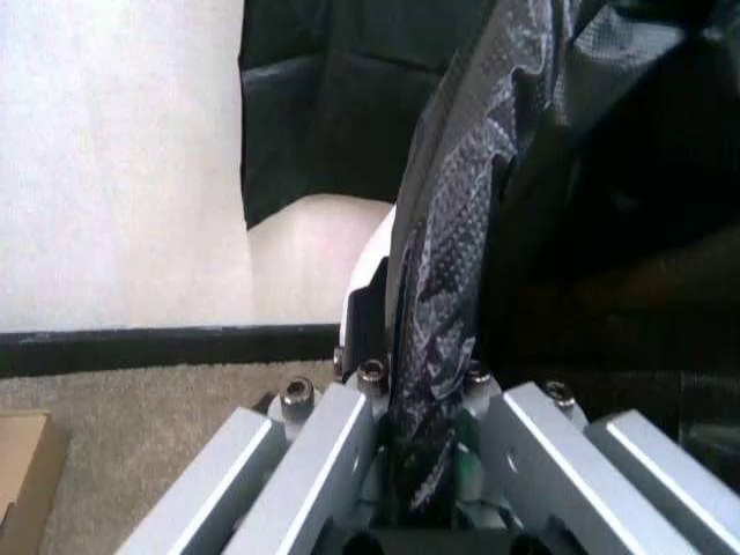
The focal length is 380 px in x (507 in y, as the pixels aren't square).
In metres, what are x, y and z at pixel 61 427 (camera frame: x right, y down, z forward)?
(-0.344, 0.125, 0.415)

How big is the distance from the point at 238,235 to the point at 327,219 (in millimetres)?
100

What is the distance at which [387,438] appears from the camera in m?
0.090

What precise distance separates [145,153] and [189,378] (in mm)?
228

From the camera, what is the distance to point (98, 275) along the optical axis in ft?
1.307

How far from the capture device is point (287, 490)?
0.063 metres

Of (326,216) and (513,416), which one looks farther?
(326,216)

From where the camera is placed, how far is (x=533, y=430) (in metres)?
0.072

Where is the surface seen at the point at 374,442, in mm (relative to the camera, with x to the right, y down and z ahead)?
(2, 29, 89)

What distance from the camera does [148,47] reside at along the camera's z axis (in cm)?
30.5

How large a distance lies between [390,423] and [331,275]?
1.283ft

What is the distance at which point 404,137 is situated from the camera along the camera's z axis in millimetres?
370

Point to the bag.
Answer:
[445, 266]

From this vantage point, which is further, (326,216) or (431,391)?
(326,216)

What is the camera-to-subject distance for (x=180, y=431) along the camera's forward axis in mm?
440

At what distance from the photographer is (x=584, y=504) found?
6.0cm

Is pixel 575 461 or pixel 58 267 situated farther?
pixel 58 267

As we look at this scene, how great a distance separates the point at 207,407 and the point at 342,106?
322 mm
